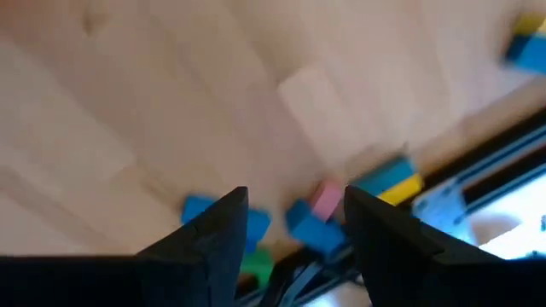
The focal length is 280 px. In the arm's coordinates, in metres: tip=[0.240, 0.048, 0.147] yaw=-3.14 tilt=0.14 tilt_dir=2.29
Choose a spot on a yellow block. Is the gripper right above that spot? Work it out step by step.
Yellow block: pixel (408, 188)
Going straight down, the gripper lands at: (268, 95)
Offset right in the picture ≈ 0.157 m
Offset up in the picture ≈ -0.107 m
Picture right, in the arm's axes = (cos(yaw), sin(yaw)) = (cos(-3.14), sin(-3.14)) = (-1.000, -0.002)
Picture up, in the arm's axes = (-sin(yaw), cos(yaw)) = (0.002, -1.000)
Move = offset right × picture right + offset up × picture up = 0.157 × (-1.000, -0.002) + (-0.107) × (0.002, -1.000) = (-0.157, 0.107) m
New position = tip + move = (0.240, 0.048) + (-0.157, 0.107) = (0.083, 0.155) m
Length of the move = √((-0.157)² + 0.107²) = 0.190 m
Lined up (within 0.02 m)? 0.190 ≥ 0.02, so no
